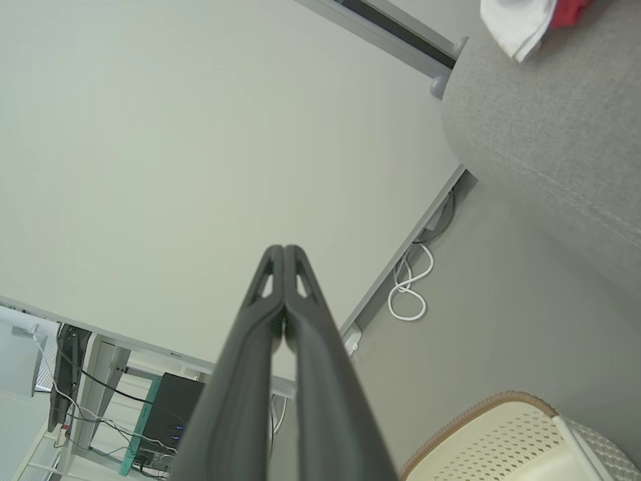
the depth at the spot at (159, 417)?
=> 182.2 cm
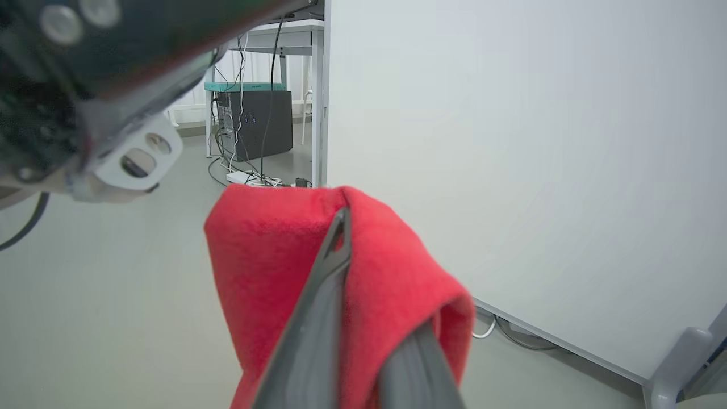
the depth at the spot at (541, 123)?
=> 54.3 cm
